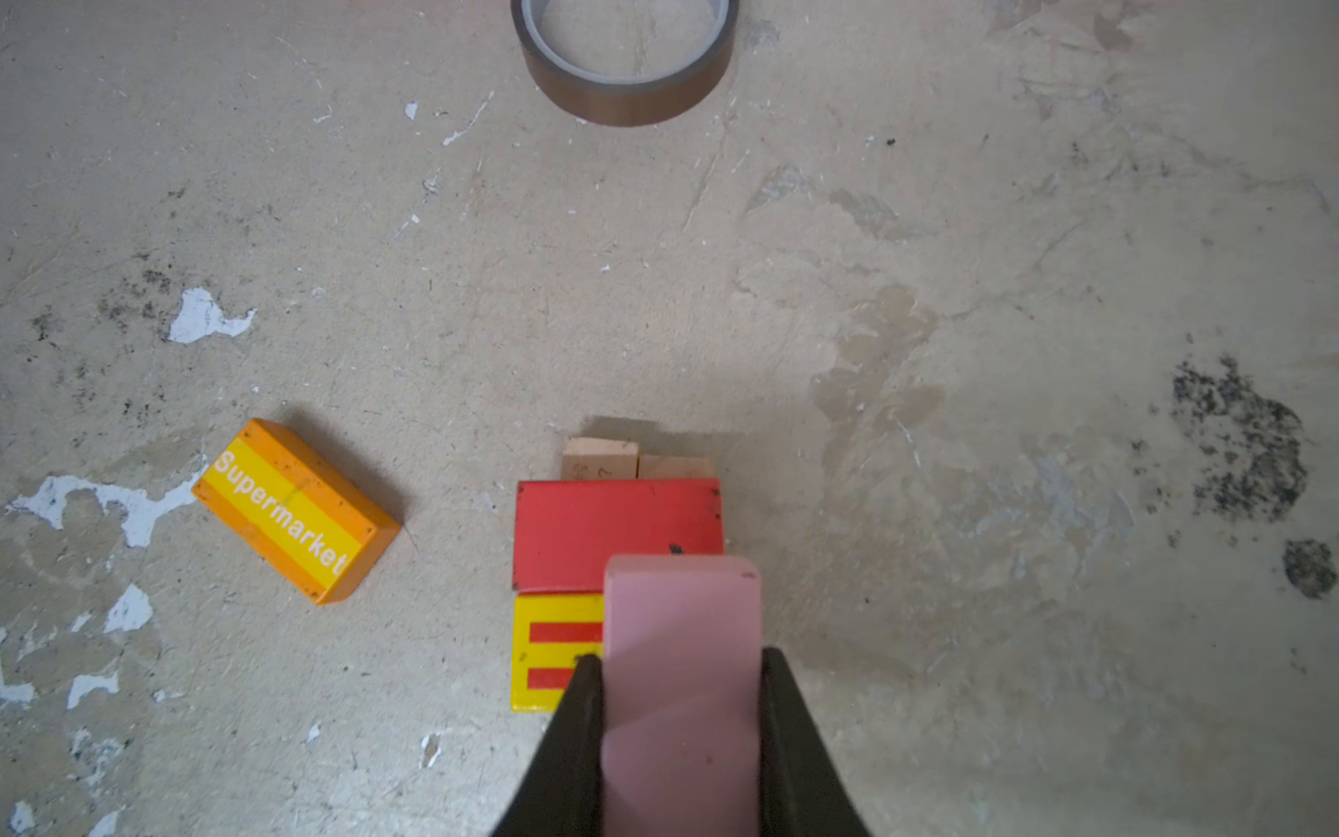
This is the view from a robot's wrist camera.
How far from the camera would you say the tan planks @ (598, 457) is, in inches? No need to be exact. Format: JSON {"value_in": 6}
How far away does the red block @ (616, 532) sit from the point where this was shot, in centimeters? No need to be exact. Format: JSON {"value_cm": 13}
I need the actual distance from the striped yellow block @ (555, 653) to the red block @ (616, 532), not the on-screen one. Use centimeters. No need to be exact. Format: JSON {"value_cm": 3}
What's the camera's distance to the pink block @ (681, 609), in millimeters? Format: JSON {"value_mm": 87}
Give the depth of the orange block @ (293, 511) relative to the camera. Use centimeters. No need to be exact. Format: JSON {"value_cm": 15}
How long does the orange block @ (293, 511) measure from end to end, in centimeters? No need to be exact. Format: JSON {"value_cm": 6}
